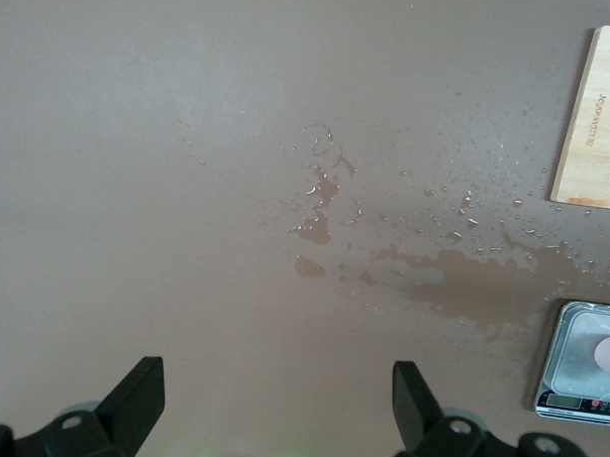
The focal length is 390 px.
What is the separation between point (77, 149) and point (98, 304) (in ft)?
0.80

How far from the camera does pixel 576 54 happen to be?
543 millimetres

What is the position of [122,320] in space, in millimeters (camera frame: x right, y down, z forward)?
(-296, 149, 630)

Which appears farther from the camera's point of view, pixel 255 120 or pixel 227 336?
pixel 227 336

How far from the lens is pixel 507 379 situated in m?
0.64

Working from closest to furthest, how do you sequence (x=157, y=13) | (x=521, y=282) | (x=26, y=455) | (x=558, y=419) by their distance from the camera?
(x=26, y=455), (x=157, y=13), (x=521, y=282), (x=558, y=419)

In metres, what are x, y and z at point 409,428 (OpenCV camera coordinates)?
(0.034, 0.066, 0.127)

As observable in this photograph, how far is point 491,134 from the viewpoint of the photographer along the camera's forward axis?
22.28 inches

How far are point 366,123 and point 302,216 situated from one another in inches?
6.45

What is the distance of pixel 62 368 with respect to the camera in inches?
25.51

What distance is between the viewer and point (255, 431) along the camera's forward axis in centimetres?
66.7

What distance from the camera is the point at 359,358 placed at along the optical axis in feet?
2.09

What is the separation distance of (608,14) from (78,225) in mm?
815

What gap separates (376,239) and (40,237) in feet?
1.71

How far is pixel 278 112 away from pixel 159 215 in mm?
238

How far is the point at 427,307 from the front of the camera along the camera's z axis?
0.62 m

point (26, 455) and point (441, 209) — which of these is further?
point (441, 209)

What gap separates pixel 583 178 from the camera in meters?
0.56

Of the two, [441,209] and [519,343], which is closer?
[441,209]

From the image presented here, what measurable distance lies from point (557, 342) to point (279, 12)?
63.8 cm

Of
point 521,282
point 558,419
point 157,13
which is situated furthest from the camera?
point 558,419

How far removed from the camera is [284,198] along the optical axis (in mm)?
589

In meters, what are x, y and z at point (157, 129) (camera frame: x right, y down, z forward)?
(-0.216, -0.144, 0.571)
